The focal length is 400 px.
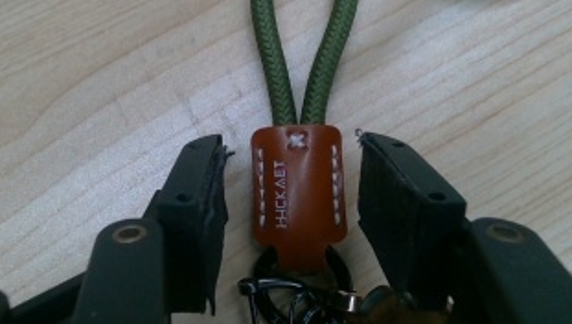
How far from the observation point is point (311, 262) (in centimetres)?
9.0

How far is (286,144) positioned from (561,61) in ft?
0.318

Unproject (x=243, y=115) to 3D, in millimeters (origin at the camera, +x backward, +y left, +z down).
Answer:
(-118, 13, -14)

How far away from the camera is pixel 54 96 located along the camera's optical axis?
11.4 cm

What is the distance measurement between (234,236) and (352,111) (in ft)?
0.166

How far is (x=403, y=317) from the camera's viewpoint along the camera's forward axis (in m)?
0.085

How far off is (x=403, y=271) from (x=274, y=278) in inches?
1.15

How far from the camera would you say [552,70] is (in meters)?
0.128

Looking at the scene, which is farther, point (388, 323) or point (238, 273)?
point (238, 273)

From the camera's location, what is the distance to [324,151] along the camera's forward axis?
91mm

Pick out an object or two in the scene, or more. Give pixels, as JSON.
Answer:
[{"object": "green cord keychain", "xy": [300, 43]}]

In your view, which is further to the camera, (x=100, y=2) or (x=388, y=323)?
(x=100, y=2)

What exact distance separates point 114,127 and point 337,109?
0.220 feet

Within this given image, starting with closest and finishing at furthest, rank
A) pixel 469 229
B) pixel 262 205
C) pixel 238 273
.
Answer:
pixel 469 229, pixel 262 205, pixel 238 273

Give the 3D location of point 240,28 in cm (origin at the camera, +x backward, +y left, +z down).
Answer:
(-12.1, 1.4, -4.1)

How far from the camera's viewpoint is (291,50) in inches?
4.80

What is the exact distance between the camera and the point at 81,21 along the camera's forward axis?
0.385 feet

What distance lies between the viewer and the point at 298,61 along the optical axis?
12.2cm
